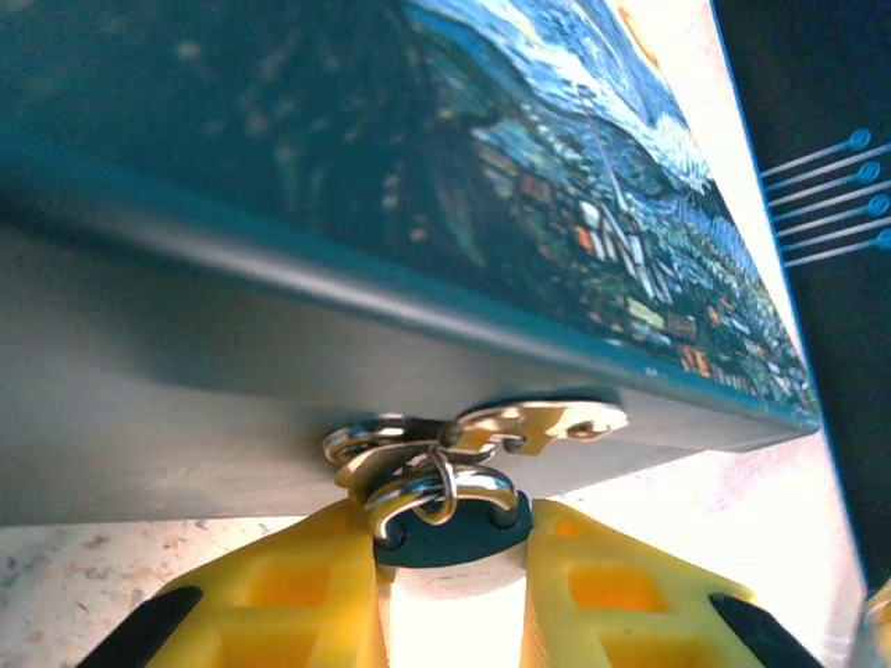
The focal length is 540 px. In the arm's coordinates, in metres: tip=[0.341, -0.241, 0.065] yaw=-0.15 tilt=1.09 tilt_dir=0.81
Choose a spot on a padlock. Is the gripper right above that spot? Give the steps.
Padlock: at (467, 543)
Where the gripper would land: (286, 529)
Gap right in the image ≈ -0.011 m, ignoring height (the point only appears right of the landing spot because of the viewpoint)
Gap up in the image ≈ -0.001 m
Image right, in the arm's axes = (cos(yaw), sin(yaw)) = (cos(-0.15), sin(-0.15)) = (0.989, -0.149)
Image up, in the arm's axes = (-sin(yaw), cos(yaw)) = (0.149, 0.989)
Move = gap right · image right + gap up · image up = -0.011 · (0.989, -0.149) + (-0.001) · (0.149, 0.989) = (-0.011, 0.001) m
New position = tip + move = (0.341, -0.241) + (-0.011, 0.001) = (0.330, -0.240) m
Distance to move = √((-0.011)² + 0.001²) = 0.011 m
Lined up (within 0.02 m)? 0.011 < 0.02, so yes
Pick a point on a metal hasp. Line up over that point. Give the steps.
Metal hasp: at (543, 420)
Where the gripper would land: (286, 529)
Gap right in the image ≈ -0.005 m, ignoring height (the point only appears right of the landing spot because of the viewpoint)
Gap up in the image ≈ 0.017 m
Image right, in the arm's axes = (cos(yaw), sin(yaw)) = (cos(-0.15), sin(-0.15)) = (0.989, -0.149)
Image up, in the arm's axes = (-sin(yaw), cos(yaw)) = (0.149, 0.989)
Move = gap right · image right + gap up · image up = -0.005 · (0.989, -0.149) + 0.017 · (0.149, 0.989) = (-0.002, 0.018) m
New position = tip + move = (0.341, -0.241) + (-0.002, 0.018) = (0.339, -0.223) m
Distance to move = √((-0.002)² + 0.018²) = 0.018 m
Lined up already (within 0.02 m)? 0.018 < 0.02, so yes
